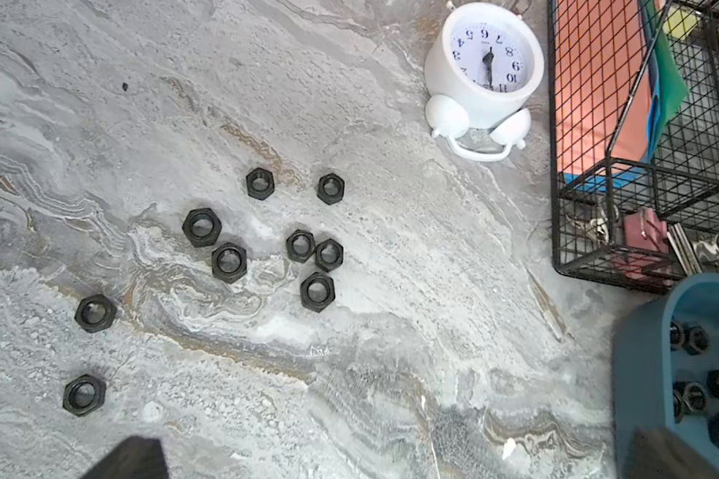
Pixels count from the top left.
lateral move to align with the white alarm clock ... Right by 69 millimeters.
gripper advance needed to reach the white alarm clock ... 314 millimeters.
